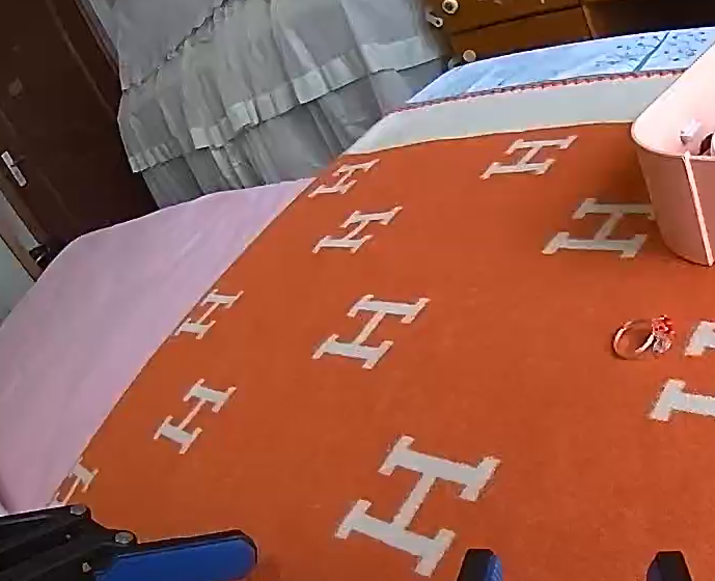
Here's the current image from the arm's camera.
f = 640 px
[request] Of the point at (275,314) and the point at (321,348), which one is farther from the camera?
[reply] The point at (275,314)
[request] Camera distance of the point at (99,221)?
[reply] 3058mm
[request] For this image, determine the depth of the point at (677,239).
[reply] 221mm
[request] ok so the point at (240,17) and the point at (516,461), which one is further away from the camera in this shot
[reply] The point at (240,17)
[request] Depth to the point at (295,559), please.
[reply] 212mm
[request] Could you tell me how far apart the point at (99,221) and the point at (275,314) really are?
[reply] 3011mm
